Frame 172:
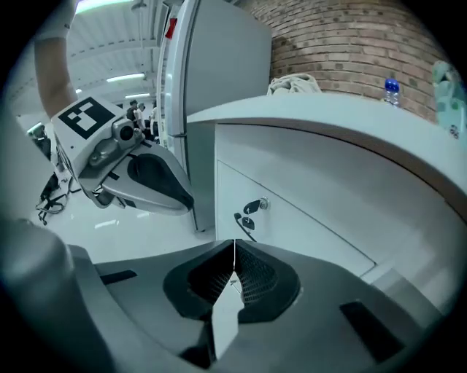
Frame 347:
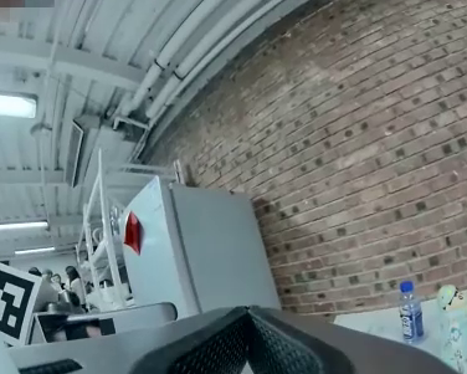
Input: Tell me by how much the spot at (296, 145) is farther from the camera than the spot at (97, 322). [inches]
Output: Around 33 in, I think.
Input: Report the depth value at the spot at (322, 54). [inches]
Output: It's about 35 in away.
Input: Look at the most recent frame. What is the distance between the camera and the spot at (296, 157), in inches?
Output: That's 37 in.
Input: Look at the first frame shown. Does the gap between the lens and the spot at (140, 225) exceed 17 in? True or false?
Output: True
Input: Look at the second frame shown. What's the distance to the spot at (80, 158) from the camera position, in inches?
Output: That's 74 in.
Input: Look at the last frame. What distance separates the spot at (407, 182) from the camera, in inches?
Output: That's 24 in.
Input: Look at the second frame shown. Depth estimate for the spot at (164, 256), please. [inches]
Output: Looks like 23 in.
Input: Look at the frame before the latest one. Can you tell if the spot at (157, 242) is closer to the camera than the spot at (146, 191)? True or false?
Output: False
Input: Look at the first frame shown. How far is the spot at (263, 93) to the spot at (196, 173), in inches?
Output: roughly 25 in
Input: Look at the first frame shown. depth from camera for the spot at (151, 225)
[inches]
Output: I'd estimate 28 in.
